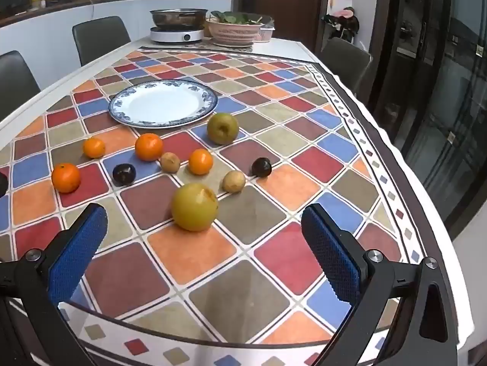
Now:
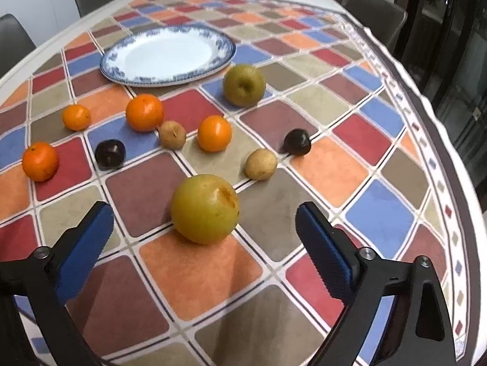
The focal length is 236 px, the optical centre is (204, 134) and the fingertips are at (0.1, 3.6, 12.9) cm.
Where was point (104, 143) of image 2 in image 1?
[120, 166]
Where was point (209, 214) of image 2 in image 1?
[197, 205]
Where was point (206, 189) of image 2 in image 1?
[194, 189]
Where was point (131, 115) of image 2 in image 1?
[139, 147]
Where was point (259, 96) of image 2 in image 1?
[234, 136]
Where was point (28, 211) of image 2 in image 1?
[54, 214]
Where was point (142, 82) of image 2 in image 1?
[144, 125]
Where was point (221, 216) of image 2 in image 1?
[205, 207]
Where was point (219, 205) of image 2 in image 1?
[204, 199]
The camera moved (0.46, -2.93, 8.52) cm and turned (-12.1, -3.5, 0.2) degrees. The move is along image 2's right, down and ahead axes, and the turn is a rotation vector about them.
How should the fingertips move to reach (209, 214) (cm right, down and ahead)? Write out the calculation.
In image 1: (197, 205)
Lens distortion: small
Without the rotation = (197, 205) rotated by (12.1, 3.5, -0.2) degrees = (212, 153)
Disparity in y = 153 − 214 = -61 px
Pixels from centre = 153 − 134 = 19 px
Depth = (focal length × move down − pixels from centre × move ahead) / disparity = (236 × (-2.93) − 19 × 8.52) / (-61) = (-691.48 − 161.88) / (-61) = -853.36 / (-61) = 14.0 cm
Right of the camera ≈ 0.3 cm
Down from the camera ≈ 4.9 cm
From the fingertips = (right, down, depth) − fingertips = (0.3, 4.9, 14.0) − (0.1, 3.6, 12.9) = (0.2, 1.3, 1.1) cm
Is that point where the fingertips would close? maybe
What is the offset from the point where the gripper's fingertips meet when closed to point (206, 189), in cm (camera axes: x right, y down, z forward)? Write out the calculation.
In image 1: (194, 189)
Lens distortion: small
Without the rotation = (194, 189) rotated by (12.1, 3.5, -0.2) degrees = (209, 138)
Disparity in y = 138 − 189 = -51 px
Pixels from centre = 138 − 134 = 4 px
Depth = (focal length × move down − pixels from centre × move ahead) / disparity = (236 × (-2.93) − 4 × 8.52) / (-51) = (-691.48 − 34.08) / (-51) = -725.56 / (-51) = 14.2 cm
Right of the camera = (x − centre x) × depth / focal length = (206 − 204) × 14.2 / 236 = 0.1 cm
Down from the camera = (y − centre y) × depth / focal length = (189 − 134) × 14.2 / 236 = 3.3 cm
From the fingertips = (right, down, depth) − fingertips = (0.1, 3.3, 14.2) − (0.1, 3.6, 12.9) = (0.0, -0.3, 1.3) cm
Is that point where the fingertips would close? maybe
